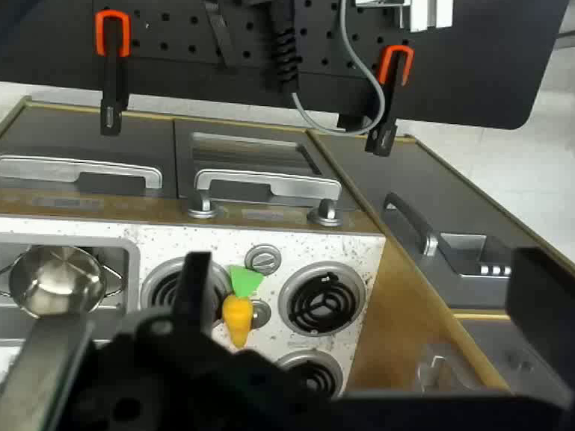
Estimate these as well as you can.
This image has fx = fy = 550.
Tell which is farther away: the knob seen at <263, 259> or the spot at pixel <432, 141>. the spot at pixel <432, 141>
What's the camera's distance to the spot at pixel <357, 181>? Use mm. 949 mm
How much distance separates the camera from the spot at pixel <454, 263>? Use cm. 74.3 cm
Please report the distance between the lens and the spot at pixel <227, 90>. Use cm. 54.6 cm
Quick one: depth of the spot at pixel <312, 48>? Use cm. 52.5 cm
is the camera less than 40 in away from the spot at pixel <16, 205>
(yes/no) yes
